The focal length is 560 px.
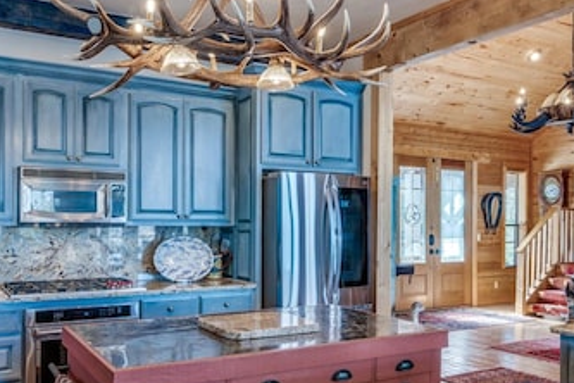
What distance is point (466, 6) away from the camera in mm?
4082

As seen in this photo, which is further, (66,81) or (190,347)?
(66,81)

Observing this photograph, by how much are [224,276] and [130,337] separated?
242 centimetres

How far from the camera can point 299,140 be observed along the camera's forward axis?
4466 mm

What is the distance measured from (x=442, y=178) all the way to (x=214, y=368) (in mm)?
7762

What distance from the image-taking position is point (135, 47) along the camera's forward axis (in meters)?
2.22

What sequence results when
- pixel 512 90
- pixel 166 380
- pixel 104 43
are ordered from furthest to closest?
1. pixel 512 90
2. pixel 104 43
3. pixel 166 380

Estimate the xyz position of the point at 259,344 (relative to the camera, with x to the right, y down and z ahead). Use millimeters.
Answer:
(-107, 564, 2020)

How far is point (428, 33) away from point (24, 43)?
291 centimetres

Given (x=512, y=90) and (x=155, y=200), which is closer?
(x=155, y=200)

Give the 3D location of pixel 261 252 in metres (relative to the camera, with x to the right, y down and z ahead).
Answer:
(-0.21, 0.47, 4.19)

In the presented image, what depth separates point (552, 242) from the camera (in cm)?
881

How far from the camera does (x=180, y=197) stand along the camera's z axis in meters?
4.12

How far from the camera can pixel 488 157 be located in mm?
9605

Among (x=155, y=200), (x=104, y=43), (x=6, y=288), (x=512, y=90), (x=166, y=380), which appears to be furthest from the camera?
(x=512, y=90)

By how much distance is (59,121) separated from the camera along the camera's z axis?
143 inches

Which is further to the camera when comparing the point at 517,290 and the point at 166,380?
the point at 517,290

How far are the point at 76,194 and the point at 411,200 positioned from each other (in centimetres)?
604

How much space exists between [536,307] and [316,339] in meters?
7.35

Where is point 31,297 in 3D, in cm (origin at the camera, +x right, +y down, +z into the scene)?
(-153, 64, 311)

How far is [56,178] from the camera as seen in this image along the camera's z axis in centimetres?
356

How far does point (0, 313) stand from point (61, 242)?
35.1 inches

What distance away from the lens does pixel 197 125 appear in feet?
13.9
